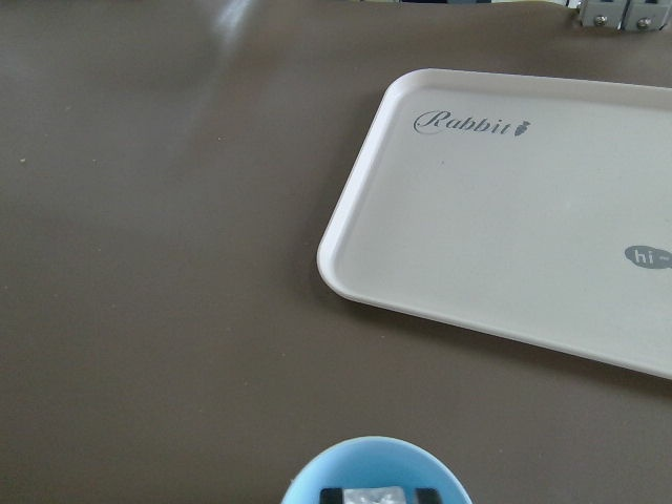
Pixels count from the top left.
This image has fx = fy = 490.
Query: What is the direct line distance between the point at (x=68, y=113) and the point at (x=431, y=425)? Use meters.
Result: Roughly 0.458 m.
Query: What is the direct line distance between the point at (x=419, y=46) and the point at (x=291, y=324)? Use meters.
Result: Roughly 0.288 m.
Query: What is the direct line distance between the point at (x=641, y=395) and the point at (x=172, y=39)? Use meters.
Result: Roughly 0.534 m.
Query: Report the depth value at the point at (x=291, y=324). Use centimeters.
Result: Roughly 32.1 cm.
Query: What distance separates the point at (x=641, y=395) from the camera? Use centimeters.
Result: Roughly 26.0 cm.
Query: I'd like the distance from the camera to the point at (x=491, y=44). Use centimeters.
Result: Roughly 42.9 cm.
